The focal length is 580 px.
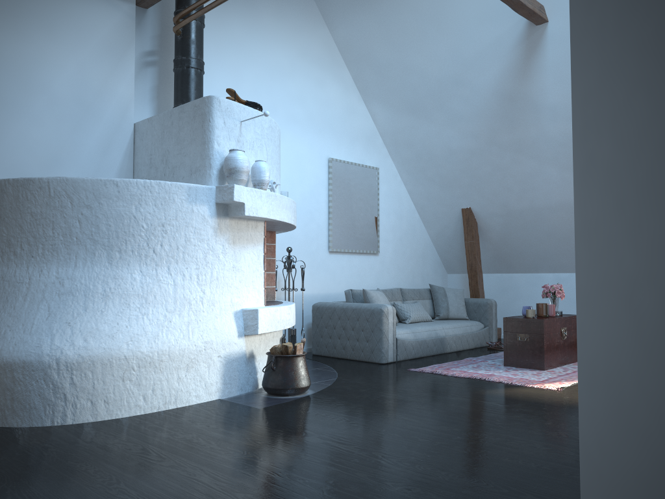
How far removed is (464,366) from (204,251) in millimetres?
2965

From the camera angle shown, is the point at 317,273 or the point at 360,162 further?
the point at 360,162

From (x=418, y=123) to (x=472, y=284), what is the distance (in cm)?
237

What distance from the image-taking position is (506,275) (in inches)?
333

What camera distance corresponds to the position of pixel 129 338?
3.78 meters

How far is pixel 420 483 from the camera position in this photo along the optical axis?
2.50 m

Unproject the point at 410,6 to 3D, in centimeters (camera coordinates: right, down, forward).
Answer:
(89, -278, 658)

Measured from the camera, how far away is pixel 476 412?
3822 mm

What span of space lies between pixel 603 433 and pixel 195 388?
3625 mm

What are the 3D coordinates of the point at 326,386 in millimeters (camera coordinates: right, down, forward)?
(-46, 1134, 4753)

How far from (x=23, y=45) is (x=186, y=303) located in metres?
2.50

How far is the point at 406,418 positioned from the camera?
144 inches

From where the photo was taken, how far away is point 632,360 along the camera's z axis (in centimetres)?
74

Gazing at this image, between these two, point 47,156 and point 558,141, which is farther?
point 558,141

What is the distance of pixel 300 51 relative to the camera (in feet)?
23.0

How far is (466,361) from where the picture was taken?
6100 mm

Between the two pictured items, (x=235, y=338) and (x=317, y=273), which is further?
(x=317, y=273)

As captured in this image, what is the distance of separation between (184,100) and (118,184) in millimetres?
1589

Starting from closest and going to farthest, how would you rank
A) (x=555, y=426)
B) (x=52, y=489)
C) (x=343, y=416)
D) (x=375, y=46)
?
(x=52, y=489) < (x=555, y=426) < (x=343, y=416) < (x=375, y=46)

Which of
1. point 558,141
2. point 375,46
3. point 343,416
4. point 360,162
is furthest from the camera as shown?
point 360,162

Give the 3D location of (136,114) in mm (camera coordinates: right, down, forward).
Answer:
(-1863, -1278, 5461)

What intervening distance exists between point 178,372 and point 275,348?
30.8 inches

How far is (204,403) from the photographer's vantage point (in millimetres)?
4118
